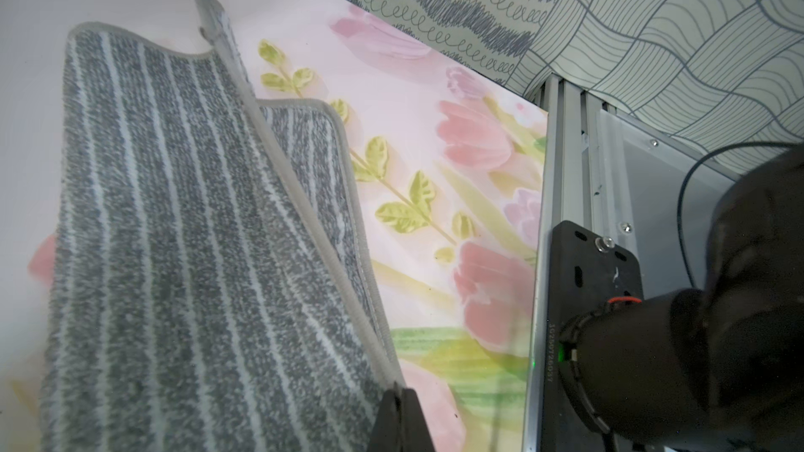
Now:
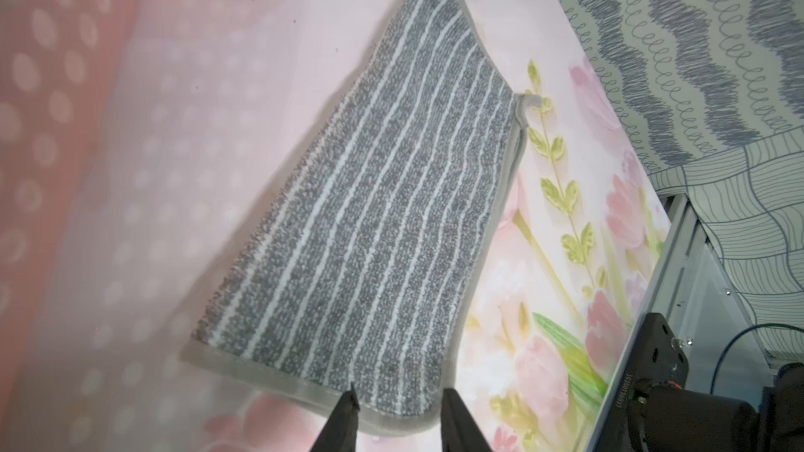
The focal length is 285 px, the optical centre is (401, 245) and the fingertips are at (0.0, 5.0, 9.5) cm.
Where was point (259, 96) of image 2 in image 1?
out of view
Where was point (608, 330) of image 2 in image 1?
[499, 285]
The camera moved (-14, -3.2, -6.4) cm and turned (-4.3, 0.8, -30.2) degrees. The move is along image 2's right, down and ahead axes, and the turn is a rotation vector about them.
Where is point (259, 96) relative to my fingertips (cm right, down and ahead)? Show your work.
Same point in image 1: out of view, so can't triangulate
Depth ~ 14.5 cm
Right of the camera ~ -7.2 cm
Down from the camera ~ -7.1 cm
Offset = (right, down, depth) - fingertips = (-7.2, -7.1, 14.5) - (0.0, 5.0, 9.5) = (-7.2, -12.1, 5.0) cm
Is that point where the fingertips would close? no
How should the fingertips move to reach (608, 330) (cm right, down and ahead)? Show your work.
Same point in image 1: (499, 285)
Lens distortion: small
Without the rotation = (499, 285) rotated by (4.3, -0.8, 30.2) degrees = (466, 306)
Disparity in x = 466 - 608 = -142 px
Pixels from centre = 466 - 401 = 65 px
Depth = (focal length * move right - pixels from centre * move ahead) / disparity = (285 * (-14) - 65 * (-6.4)) / (-142) = (-3990 - (-416)) / (-142) = -3574 / (-142) = 25.2 cm
Right of the camera ~ 18.5 cm
Down from the camera ~ 7.1 cm
Offset = (right, down, depth) - fingertips = (18.5, 7.1, 25.2) - (0.0, 5.0, 9.5) = (18.5, 2.1, 15.7) cm
Is that point where the fingertips would close? no
